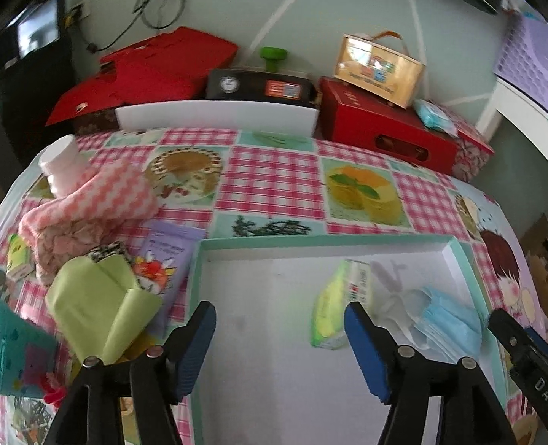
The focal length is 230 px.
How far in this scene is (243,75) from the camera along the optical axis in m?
0.337

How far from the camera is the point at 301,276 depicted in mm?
200

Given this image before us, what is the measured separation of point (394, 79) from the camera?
1.329ft

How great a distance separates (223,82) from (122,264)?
326mm

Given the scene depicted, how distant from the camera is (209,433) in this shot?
0.109 metres

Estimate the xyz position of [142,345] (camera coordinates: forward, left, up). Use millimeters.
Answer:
(145, 106, -95)

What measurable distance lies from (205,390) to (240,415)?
0.104ft

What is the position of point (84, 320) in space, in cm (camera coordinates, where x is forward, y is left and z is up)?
(12.7, 15.2, -7.3)

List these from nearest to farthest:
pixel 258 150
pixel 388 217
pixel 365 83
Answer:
pixel 388 217 < pixel 258 150 < pixel 365 83

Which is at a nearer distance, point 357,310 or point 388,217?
point 357,310

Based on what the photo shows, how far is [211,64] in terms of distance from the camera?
375 mm

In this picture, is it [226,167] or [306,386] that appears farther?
[226,167]

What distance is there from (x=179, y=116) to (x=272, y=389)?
17.02 inches

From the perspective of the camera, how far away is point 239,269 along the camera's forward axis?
198mm

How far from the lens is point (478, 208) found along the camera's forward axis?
0.313 metres

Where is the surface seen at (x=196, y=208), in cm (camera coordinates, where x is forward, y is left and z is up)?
(24.2, 8.3, 1.6)

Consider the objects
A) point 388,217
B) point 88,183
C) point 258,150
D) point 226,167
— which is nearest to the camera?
point 88,183

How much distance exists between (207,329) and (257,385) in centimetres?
8.3

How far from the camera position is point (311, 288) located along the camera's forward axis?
19.4 cm

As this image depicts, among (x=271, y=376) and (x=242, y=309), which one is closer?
(x=271, y=376)

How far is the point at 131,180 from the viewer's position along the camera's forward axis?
19.9 centimetres

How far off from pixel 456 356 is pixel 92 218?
361 millimetres

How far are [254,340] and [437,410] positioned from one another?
0.612ft
